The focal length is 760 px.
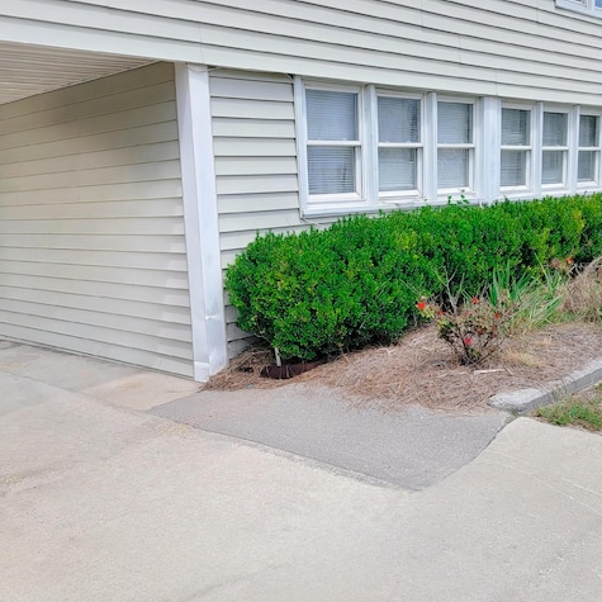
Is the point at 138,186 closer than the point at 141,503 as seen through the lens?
No

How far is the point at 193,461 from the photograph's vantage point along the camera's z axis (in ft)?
15.3

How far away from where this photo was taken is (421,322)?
23.6 ft

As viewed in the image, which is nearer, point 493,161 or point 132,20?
point 132,20

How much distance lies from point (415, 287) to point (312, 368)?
51.5 inches

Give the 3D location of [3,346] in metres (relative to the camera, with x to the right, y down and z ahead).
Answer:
(-3.36, 0.52, 8.55)

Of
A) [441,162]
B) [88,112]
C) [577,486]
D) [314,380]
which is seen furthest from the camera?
[441,162]

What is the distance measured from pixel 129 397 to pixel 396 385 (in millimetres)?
2199

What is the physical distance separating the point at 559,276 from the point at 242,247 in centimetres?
359

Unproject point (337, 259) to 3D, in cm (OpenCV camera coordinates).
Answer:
(31, -35, 639)

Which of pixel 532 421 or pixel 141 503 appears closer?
pixel 141 503

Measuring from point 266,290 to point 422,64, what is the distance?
364 centimetres

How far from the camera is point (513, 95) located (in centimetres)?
948

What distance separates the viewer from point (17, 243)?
8.46 meters

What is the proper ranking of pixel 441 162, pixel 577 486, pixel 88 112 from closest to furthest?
pixel 577 486 → pixel 88 112 → pixel 441 162

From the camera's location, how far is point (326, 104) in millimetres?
7420

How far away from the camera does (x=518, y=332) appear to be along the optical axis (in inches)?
256

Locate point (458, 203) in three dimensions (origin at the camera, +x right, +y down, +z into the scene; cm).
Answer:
(179, -111, 872)

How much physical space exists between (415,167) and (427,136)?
0.38m

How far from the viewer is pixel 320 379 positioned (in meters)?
6.01

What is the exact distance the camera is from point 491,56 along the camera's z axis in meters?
9.16

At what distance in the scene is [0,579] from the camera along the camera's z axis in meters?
3.31

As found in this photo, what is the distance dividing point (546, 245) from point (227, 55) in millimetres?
4432
